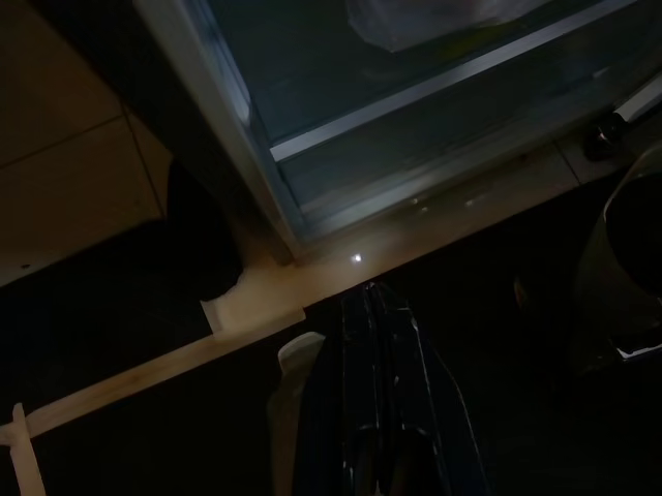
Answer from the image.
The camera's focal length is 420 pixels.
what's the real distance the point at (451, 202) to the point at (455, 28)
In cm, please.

29.8 centimeters

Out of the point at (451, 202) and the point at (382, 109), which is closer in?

The point at (382, 109)

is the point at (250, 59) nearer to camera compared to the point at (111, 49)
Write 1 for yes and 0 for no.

0

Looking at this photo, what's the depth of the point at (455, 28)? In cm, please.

27.8 centimeters

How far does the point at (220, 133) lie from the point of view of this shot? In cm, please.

17.7 centimeters

